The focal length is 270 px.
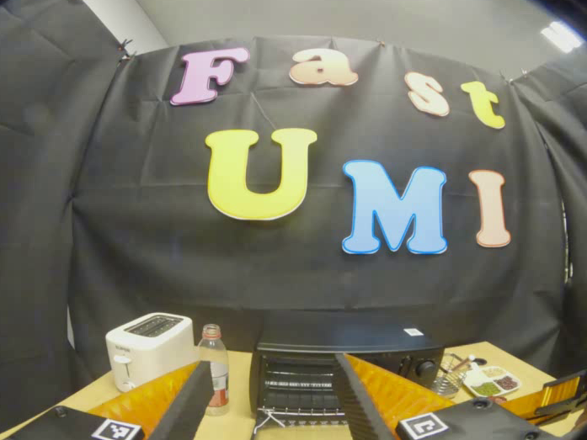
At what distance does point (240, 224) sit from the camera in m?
0.783

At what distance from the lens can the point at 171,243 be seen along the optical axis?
76.3 centimetres

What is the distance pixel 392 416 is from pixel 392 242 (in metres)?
0.776

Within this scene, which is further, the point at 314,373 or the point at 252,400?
the point at 314,373

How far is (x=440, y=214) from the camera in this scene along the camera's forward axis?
819 millimetres

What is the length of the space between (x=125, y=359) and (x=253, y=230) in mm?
529

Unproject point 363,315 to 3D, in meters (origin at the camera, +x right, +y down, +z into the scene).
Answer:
(0.176, 0.261, 0.604)

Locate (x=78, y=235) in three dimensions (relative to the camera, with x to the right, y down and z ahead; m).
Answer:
(-0.742, 0.041, 0.717)

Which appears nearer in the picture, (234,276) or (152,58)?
(234,276)

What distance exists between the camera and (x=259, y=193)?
2.624 ft

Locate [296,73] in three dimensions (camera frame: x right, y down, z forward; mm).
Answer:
(27, -661, 921)

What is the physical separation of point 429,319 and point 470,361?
1.372 feet

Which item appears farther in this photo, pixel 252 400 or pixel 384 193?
pixel 384 193

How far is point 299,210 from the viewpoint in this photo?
797 mm

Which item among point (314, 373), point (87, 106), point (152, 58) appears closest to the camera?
point (314, 373)

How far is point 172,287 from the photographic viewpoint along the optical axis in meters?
0.747

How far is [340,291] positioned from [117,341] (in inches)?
24.30

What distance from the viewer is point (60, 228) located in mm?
622

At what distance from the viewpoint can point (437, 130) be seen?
86.6 cm

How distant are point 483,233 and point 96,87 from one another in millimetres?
1657

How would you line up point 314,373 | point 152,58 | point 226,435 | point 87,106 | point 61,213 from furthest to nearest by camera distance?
point 152,58, point 87,106, point 61,213, point 314,373, point 226,435

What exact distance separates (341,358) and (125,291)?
0.856 meters

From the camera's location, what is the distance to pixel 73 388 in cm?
49.0
